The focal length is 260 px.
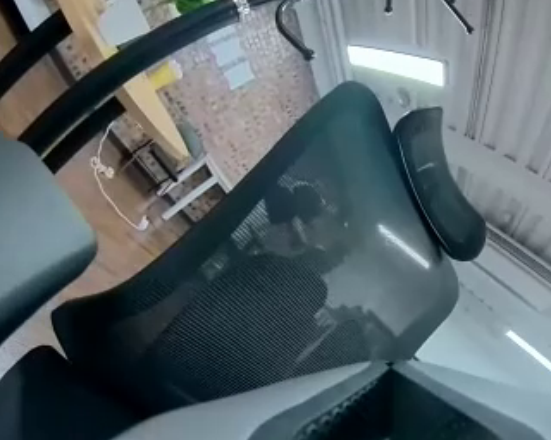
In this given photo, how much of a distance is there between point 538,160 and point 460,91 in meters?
0.962

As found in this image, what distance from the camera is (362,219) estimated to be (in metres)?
0.375

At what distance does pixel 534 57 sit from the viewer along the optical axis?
3.337 feet

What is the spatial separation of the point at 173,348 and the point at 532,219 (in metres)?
2.895

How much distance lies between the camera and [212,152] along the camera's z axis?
3091 mm

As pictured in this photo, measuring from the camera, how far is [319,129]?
339 mm

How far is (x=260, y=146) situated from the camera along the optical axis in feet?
10.821

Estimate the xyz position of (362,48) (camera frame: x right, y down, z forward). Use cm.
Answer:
(63.0, -149.3, 193.4)

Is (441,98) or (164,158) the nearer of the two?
(441,98)

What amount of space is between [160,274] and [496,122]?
8.356ft

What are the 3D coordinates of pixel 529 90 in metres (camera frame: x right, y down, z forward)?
(1.755, -1.046, 1.177)

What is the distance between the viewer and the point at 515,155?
1580 mm

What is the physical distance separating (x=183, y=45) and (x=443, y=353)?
14.118 ft

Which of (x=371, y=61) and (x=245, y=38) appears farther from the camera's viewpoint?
(x=245, y=38)

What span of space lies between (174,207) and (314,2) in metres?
2.614

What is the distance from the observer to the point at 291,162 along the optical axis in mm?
329

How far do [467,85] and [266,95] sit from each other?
216.6 cm

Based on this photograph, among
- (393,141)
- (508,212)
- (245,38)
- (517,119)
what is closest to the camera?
(393,141)

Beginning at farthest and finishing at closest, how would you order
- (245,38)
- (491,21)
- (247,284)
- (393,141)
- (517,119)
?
(245,38)
(517,119)
(491,21)
(393,141)
(247,284)

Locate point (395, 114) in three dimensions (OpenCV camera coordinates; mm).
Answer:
(1261, -1230, 2589)

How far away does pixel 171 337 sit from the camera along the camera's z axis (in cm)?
28.0

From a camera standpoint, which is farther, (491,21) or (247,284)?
(491,21)

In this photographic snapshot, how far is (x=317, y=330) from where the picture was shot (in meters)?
0.349
